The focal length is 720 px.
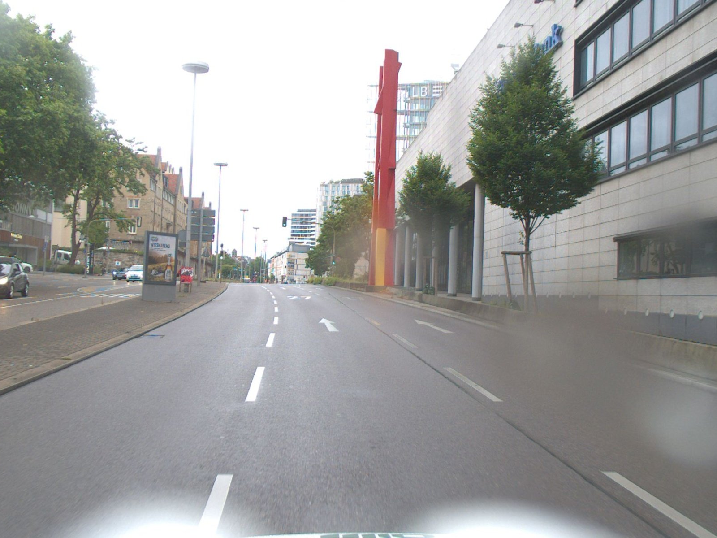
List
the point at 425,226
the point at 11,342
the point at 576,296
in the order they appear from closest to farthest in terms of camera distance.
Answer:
the point at 11,342 → the point at 576,296 → the point at 425,226

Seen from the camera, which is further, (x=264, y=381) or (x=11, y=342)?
(x=11, y=342)

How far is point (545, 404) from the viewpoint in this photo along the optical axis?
8555mm

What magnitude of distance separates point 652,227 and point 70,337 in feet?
57.0

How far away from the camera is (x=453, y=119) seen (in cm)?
5327

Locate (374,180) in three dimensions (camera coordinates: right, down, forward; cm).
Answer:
(122, -629, 5425)

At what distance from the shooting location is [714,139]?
63.6 ft

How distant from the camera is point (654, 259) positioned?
25.1m

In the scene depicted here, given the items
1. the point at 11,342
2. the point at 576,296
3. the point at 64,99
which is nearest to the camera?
the point at 11,342

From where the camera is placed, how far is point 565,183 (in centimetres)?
2121

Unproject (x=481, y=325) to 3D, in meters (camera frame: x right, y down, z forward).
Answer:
(3.56, 1.57, 21.03)

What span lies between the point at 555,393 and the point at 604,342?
17.7 ft

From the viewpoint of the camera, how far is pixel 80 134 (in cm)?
4509

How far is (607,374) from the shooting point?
11293 millimetres

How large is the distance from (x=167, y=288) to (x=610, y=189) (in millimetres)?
16959

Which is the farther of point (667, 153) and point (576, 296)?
point (576, 296)

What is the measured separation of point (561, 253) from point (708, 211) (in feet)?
35.4

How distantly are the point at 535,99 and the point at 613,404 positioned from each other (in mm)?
14204

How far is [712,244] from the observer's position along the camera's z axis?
66.9 ft

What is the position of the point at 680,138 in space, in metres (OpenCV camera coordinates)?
(9.77, -3.78, 22.18)

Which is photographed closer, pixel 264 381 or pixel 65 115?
pixel 264 381

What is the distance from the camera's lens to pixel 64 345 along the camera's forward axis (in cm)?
1288

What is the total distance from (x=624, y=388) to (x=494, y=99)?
1379 cm
